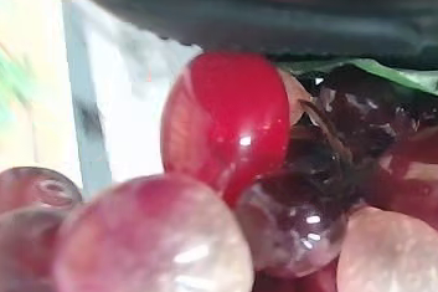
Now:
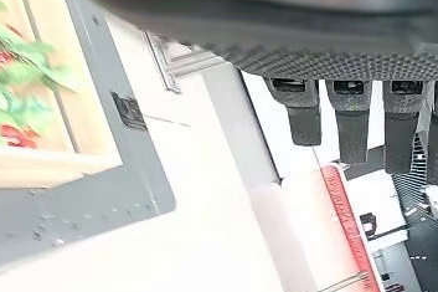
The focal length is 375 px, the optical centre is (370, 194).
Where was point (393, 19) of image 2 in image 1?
on the gripper
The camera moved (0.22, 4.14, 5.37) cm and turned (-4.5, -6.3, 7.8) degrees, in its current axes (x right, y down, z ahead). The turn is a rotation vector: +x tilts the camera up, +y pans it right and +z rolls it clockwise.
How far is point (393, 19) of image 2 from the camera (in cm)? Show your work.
Match in image 1: it moves with the camera, so can't triangulate
Depth ≈ 5.5 cm
